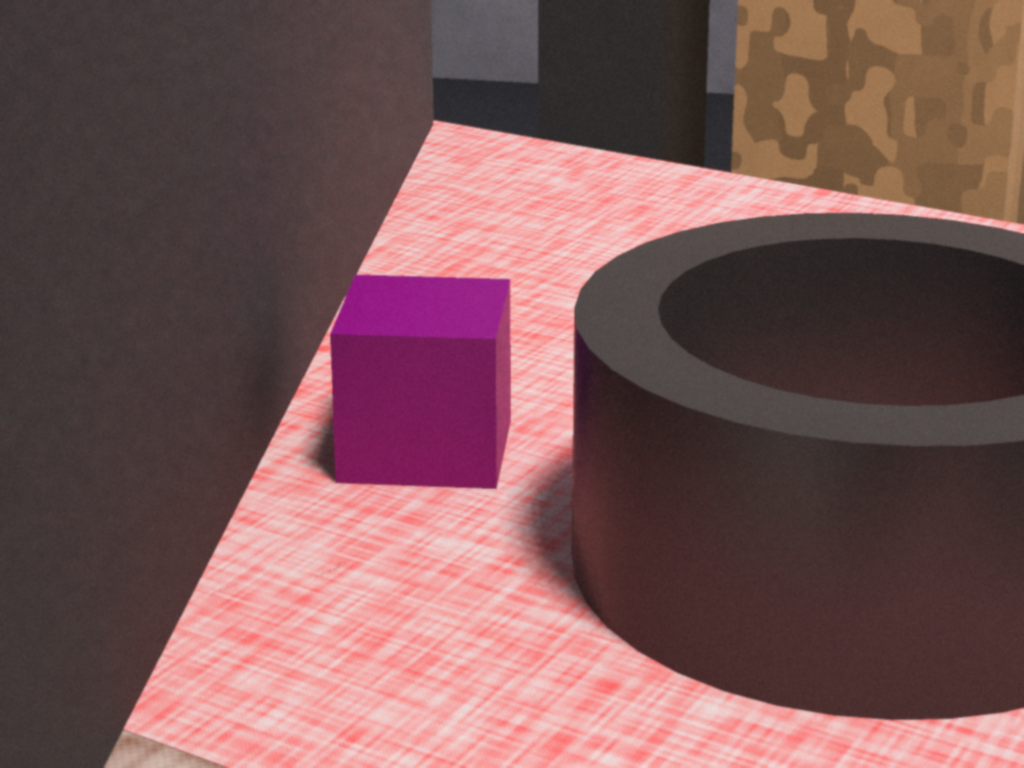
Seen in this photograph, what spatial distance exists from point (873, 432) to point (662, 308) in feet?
0.210

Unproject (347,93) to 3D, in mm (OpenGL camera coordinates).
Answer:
(-38, 67, -503)

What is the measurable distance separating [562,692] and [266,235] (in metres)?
0.122

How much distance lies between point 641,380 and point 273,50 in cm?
12.2

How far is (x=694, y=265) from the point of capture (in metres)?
0.394

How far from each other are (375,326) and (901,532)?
0.401 feet

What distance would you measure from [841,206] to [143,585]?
274 millimetres

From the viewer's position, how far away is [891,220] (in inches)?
16.39

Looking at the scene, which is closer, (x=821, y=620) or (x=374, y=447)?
(x=821, y=620)

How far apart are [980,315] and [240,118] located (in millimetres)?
142

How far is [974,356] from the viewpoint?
16.07 inches

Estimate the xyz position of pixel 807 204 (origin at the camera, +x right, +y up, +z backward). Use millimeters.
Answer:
(77, 47, -571)

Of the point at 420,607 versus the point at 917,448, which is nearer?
the point at 917,448

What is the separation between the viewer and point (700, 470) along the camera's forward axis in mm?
340

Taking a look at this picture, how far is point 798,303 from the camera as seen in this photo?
41.2cm

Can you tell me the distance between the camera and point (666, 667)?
0.359 metres

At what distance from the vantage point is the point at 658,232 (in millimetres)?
551

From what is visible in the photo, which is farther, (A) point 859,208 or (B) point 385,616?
(A) point 859,208

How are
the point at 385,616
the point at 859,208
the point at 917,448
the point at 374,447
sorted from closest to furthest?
the point at 917,448 → the point at 385,616 → the point at 374,447 → the point at 859,208

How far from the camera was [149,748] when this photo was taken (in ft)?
1.109

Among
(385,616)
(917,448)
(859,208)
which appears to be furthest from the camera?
(859,208)

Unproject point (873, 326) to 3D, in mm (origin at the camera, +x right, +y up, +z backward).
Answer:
(69, 11, -414)

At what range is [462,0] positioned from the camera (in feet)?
11.692
